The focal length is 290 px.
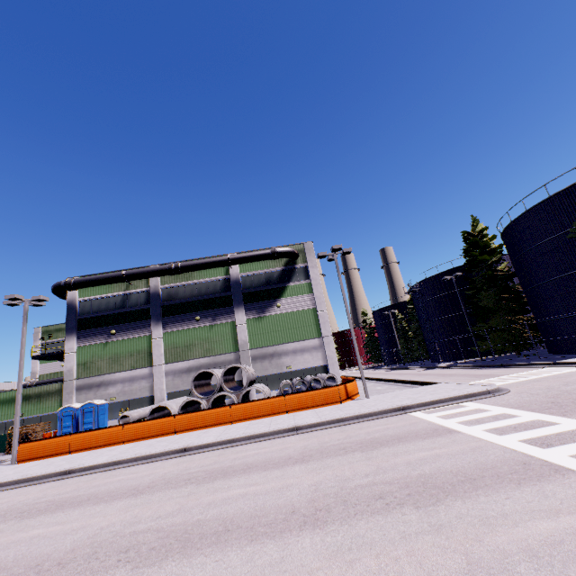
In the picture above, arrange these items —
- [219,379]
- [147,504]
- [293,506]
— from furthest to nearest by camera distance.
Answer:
[219,379], [147,504], [293,506]

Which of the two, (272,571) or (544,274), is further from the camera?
(544,274)

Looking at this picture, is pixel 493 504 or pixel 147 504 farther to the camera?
pixel 147 504

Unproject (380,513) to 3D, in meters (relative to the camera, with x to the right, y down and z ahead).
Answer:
(1.67, 4.09, 5.22)

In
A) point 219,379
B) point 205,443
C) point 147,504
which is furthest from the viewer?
point 219,379

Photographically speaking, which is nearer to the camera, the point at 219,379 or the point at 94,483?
the point at 94,483

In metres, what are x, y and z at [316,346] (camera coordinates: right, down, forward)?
(2.71, 5.56, 27.56)

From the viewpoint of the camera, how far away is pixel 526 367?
2086 centimetres

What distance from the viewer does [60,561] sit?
5.54 meters

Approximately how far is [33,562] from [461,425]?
38.1ft

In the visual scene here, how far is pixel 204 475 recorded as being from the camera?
9.20 metres

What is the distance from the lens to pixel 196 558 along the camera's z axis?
4844mm

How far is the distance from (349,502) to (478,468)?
9.82 feet

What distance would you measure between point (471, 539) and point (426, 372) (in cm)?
3087

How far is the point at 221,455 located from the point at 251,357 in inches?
626

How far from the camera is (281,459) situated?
31.1 ft

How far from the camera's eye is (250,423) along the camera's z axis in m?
16.2

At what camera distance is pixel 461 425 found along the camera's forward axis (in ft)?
31.9

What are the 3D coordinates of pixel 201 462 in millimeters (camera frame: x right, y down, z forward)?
(-3291, 6600, 10914)

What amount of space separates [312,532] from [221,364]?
75.9 ft

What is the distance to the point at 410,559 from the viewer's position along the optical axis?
3.95 meters

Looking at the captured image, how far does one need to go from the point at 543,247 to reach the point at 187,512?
30.4 meters

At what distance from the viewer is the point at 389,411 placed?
13336mm
